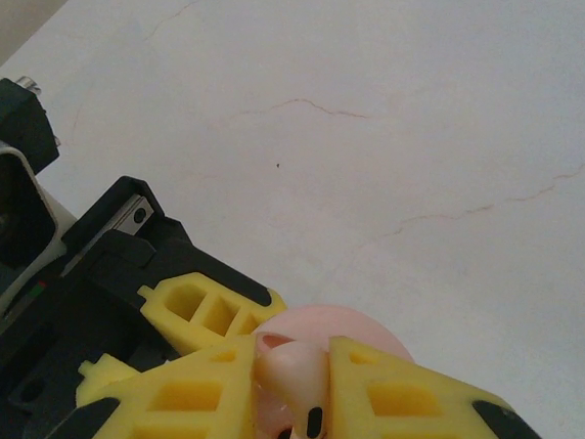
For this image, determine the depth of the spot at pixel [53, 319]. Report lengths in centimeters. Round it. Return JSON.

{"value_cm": 12}

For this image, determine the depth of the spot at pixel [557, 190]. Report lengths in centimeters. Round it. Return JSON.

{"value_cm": 28}

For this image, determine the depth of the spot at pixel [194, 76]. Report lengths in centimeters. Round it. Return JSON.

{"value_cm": 42}

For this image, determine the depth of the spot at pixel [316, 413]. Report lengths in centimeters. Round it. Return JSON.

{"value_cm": 8}

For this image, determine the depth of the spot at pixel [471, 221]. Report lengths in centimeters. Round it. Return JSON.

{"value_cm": 29}

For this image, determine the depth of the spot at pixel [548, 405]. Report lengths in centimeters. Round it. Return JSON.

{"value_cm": 24}

